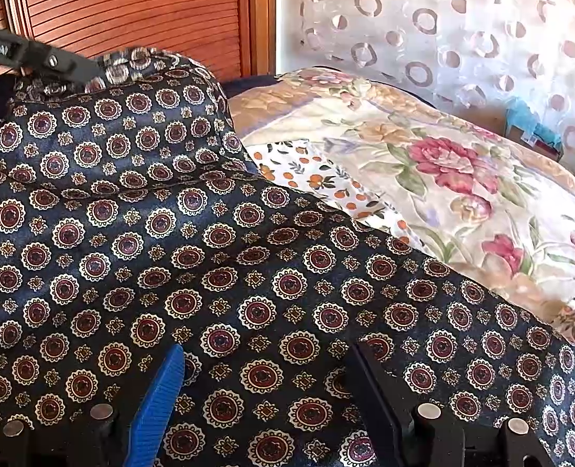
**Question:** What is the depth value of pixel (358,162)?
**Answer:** About 71.1 cm.

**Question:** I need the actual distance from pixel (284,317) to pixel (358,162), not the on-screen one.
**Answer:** About 62.4 cm.

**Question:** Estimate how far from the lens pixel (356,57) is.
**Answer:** About 165.7 cm.

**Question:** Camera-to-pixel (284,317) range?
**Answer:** About 14.0 cm.

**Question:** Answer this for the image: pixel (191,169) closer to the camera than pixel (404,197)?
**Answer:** Yes.

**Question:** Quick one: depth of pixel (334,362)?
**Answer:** About 12.6 cm.

